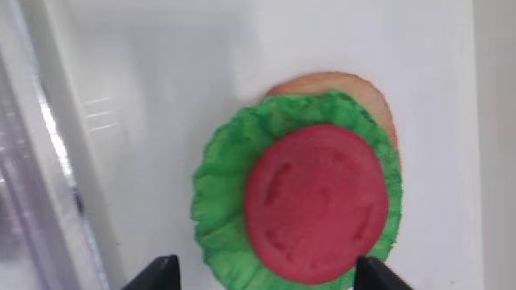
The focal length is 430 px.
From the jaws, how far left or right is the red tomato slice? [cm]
Probably 2.5 centimetres right.
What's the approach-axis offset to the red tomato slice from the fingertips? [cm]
8.3 centimetres from the fingertips.
